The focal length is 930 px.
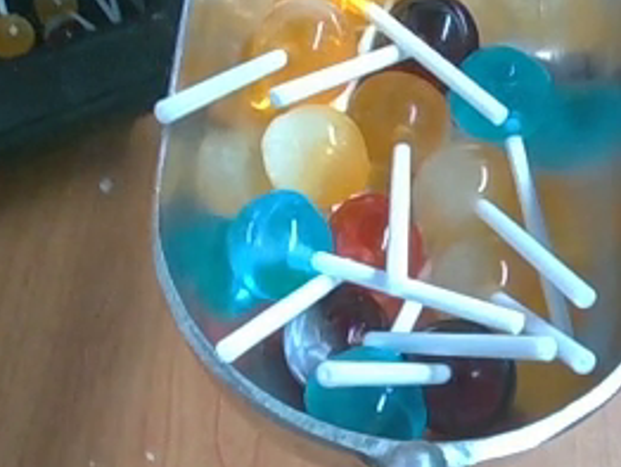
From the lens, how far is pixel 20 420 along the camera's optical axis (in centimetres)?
28.2

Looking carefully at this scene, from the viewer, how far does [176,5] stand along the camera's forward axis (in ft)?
0.933

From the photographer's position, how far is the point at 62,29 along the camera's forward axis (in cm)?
32.9

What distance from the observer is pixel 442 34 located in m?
0.147

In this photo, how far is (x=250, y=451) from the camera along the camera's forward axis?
278 mm

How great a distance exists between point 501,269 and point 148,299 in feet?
0.621

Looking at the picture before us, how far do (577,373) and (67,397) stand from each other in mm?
205

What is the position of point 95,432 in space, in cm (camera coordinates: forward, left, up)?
(28.1, 6.3, -5.9)

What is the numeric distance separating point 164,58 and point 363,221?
176mm

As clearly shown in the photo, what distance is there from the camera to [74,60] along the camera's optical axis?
0.940 ft

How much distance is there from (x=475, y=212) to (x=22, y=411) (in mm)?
194

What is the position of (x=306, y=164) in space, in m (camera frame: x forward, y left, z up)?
(0.136, 0.000, 0.010)

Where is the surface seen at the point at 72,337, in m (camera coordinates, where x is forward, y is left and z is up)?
(0.295, 0.073, -0.033)

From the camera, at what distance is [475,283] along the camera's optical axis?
0.428 feet

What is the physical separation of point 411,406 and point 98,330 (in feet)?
0.651

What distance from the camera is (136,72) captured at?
0.951 ft

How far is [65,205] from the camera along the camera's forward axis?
12.51 inches
